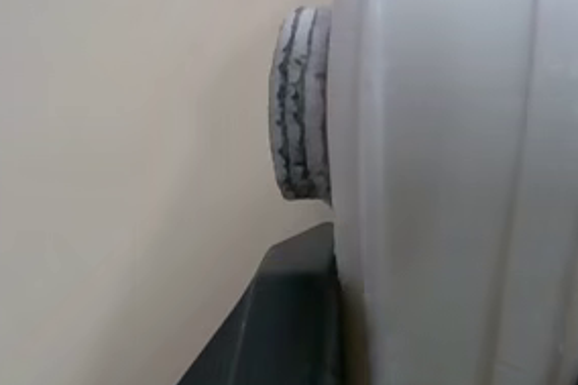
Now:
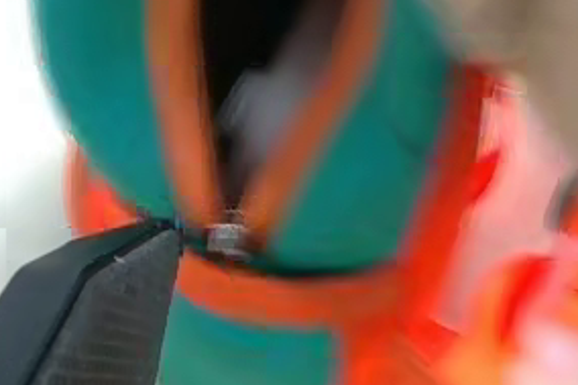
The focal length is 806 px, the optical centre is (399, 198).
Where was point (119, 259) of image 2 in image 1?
on the gripper
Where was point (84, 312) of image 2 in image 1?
on the gripper
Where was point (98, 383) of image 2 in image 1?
on the gripper
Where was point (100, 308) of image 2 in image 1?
on the gripper
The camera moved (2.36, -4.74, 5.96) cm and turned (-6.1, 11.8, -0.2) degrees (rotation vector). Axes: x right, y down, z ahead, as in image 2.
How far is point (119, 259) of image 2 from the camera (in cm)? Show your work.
In image 1: it moves with the camera, so can't triangulate
Depth by eye ~ 8.1 cm
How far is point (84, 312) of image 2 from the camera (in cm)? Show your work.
In image 1: it moves with the camera, so can't triangulate
Depth by eye ~ 7.1 cm
